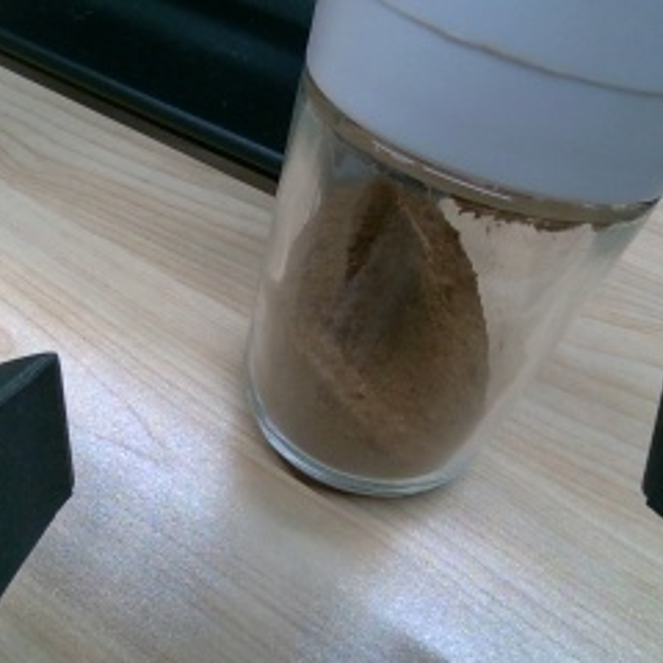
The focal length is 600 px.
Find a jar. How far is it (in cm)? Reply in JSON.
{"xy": [487, 153], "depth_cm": 7.2}
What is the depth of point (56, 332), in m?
0.15
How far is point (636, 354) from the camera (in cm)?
19.1
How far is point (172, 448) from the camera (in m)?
0.14
